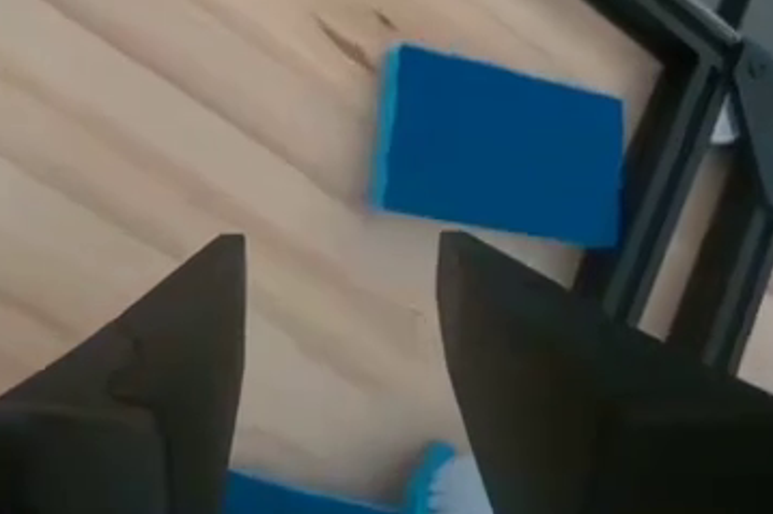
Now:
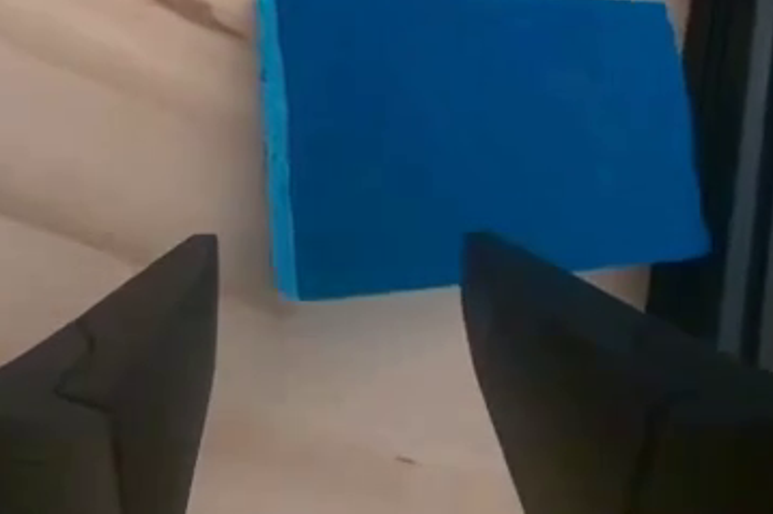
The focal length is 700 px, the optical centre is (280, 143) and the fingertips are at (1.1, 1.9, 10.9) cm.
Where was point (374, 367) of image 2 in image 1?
[412, 259]
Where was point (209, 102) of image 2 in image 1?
[352, 100]
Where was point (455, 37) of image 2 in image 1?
[492, 97]
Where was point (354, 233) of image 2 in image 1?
[415, 183]
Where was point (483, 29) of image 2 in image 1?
[509, 94]
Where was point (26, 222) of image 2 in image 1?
[252, 136]
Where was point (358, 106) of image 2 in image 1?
[430, 120]
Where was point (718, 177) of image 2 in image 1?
[631, 206]
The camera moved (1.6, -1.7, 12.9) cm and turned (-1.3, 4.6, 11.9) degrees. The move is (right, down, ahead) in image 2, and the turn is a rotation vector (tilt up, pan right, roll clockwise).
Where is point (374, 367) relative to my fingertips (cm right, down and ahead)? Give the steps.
In image 1: (412, 259)
Lens distortion: small
Corrected for the turn = (412, 259) rotated by (1.3, -4.6, -11.9) degrees = (374, 218)
Shift in y = 218 - 367 = -149 px
Pixels from centre = 218 - 143 = 75 px
Depth = (focal length × move down - pixels from centre × move ahead) / shift = (700 × (-1.7) - 75 × 12.9) / (-149) = (-1190 - 967.5) / (-149) = -2157.5 / (-149) = 14.5 cm
Right of the camera = (x - centre x) × depth / focal length = (374 - 280) × 14.5 / 700 = 1.9 cm
Down from the camera = (y - centre y) × depth / focal length = (367 - 143) × 14.5 / 700 = 4.6 cm
Offset = (right, down, depth) - fingertips = (1.9, 4.6, 14.5) - (1.1, 1.9, 10.9) = (0.8, 2.7, 3.6) cm
Would the fingertips close on that exact spot? no
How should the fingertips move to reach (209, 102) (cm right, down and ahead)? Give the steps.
In image 1: (352, 100)
Lens distortion: small
Corrected for the turn = (352, 100) rotated by (1.3, -4.6, -11.9) degrees = (284, 76)
Shift in x = 284 - 209 = 75 px
Pixels from centre = 284 - 280 = 4 px
Depth = (focal length × move right - pixels from centre × move ahead) / shift = (700 × 1.6 - 4 × 12.9) / 75 = (1120 - 51.6) / 75 = 1068.4 / 75 = 14.2 cm
Right of the camera = (x - centre x) × depth / focal length = (209 - 280) × 14.2 / 700 = -1.4 cm
Down from the camera = (y - centre y) × depth / focal length = (102 - 143) × 14.2 / 700 = -0.8 cm
Offset = (right, down, depth) - fingertips = (-1.4, -0.8, 14.2) - (1.1, 1.9, 10.9) = (-2.5, -2.7, 3.3) cm
Would the fingertips close on that exact spot? no
